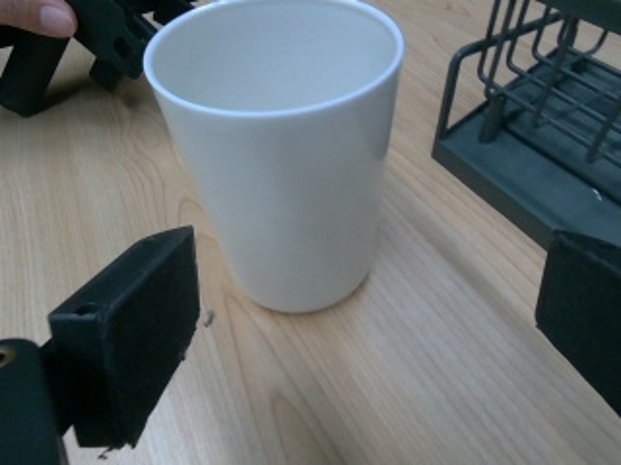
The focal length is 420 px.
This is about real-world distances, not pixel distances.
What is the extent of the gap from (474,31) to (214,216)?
29.3 centimetres

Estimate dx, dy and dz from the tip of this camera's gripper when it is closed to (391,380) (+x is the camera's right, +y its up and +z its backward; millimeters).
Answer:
(18, -47, -46)

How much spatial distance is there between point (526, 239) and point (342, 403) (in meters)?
0.117

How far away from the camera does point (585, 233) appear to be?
17.7 cm

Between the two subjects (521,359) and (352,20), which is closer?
(352,20)

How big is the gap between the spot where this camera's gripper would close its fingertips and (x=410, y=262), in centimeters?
8.6

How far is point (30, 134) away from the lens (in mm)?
273

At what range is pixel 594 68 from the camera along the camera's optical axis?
8.49 inches

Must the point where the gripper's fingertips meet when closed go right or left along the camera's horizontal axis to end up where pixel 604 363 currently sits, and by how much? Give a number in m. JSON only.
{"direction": "right", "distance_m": 0.041}

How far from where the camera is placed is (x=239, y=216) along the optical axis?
131mm

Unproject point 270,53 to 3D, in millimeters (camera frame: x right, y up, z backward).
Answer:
(-14, 65, -153)

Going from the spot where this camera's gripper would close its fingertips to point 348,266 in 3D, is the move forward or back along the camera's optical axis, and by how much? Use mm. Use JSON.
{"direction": "forward", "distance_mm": 48}

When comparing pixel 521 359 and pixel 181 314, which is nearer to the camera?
pixel 181 314

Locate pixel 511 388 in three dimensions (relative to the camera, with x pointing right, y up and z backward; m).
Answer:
(0.074, -0.058, -0.152)

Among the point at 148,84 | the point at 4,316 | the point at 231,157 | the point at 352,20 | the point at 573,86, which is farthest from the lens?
the point at 148,84

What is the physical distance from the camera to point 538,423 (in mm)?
144

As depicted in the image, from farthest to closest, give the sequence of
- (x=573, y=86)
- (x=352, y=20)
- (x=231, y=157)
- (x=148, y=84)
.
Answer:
(x=148, y=84) > (x=573, y=86) > (x=352, y=20) > (x=231, y=157)

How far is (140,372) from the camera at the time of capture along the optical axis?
0.236 feet

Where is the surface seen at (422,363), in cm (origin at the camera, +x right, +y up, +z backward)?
(4.3, -5.1, -16.1)

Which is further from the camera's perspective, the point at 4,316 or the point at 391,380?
the point at 4,316

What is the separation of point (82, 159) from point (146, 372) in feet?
0.723

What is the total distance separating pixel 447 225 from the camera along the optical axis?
0.204 m

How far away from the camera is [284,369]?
16.3 centimetres

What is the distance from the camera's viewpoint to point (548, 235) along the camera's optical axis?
186 millimetres

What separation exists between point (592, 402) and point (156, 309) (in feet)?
0.510

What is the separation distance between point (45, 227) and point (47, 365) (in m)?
0.186

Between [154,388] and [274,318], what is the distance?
0.102 m
